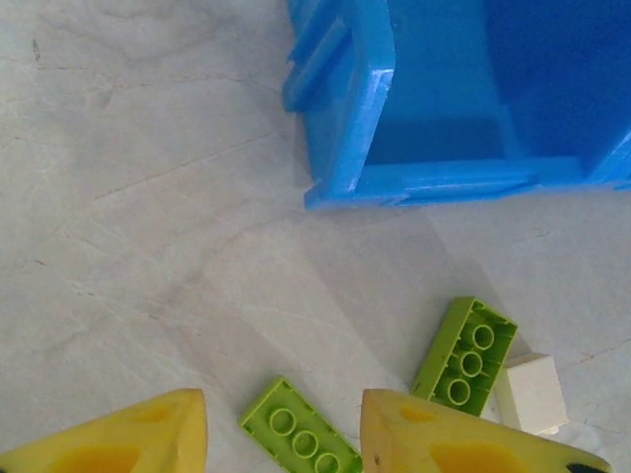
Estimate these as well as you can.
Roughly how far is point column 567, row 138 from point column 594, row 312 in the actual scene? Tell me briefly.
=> About 120 millimeters.
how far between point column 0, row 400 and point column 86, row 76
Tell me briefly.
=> Approximately 162 millimeters.
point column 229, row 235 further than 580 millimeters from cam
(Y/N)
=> N
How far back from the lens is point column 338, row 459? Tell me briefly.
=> Its depth is about 252 millimeters.
